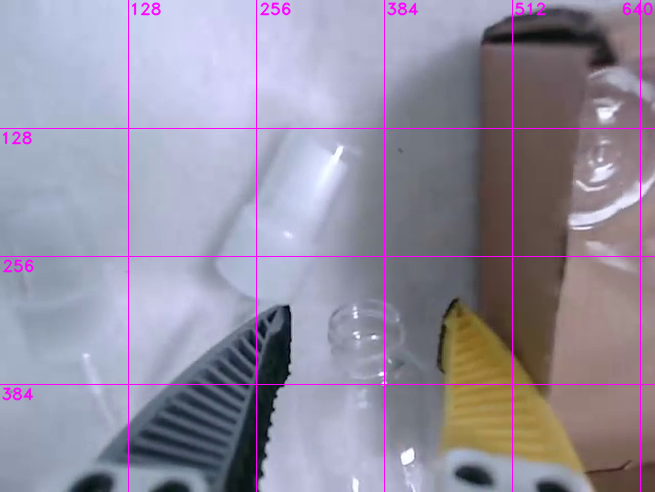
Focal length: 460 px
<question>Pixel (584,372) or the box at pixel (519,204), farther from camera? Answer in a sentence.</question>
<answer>Pixel (584,372) is more distant.</answer>
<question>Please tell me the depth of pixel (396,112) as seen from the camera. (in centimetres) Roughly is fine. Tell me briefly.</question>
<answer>12cm from the camera.</answer>
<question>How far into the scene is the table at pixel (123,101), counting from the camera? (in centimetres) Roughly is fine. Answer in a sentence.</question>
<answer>I'd say 12cm.</answer>
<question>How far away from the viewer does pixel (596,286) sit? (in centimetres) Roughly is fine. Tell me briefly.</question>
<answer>About 14cm from the camera.</answer>
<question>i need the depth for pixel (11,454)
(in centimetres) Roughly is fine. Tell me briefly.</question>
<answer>Roughly 16cm.</answer>
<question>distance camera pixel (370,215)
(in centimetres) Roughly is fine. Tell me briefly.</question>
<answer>Roughly 13cm from the viewpoint.</answer>
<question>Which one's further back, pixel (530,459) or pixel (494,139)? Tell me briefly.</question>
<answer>Probably pixel (494,139).</answer>
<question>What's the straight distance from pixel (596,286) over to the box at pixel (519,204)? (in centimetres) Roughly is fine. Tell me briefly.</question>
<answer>Around 6cm.</answer>
